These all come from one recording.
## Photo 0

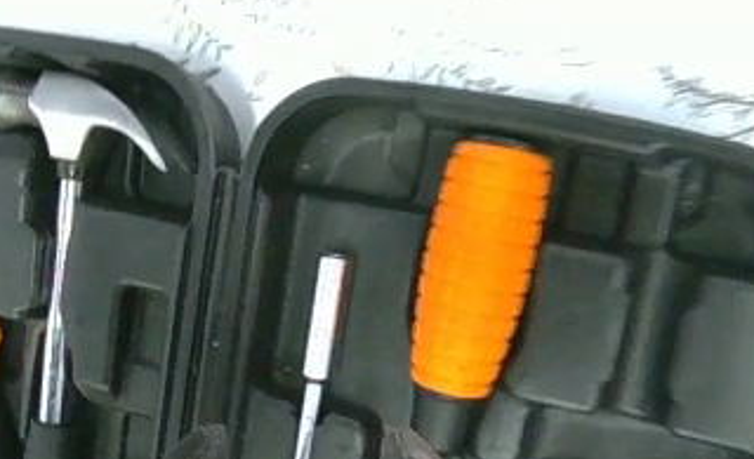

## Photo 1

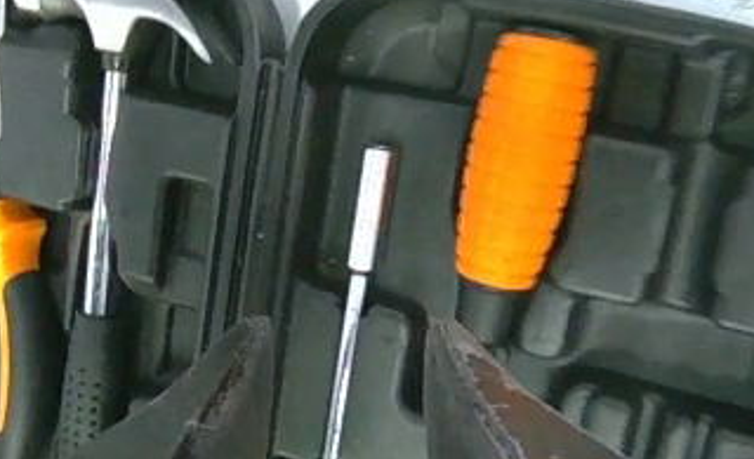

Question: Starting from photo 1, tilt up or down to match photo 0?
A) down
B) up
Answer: B)

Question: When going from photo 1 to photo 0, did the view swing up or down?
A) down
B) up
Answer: B)

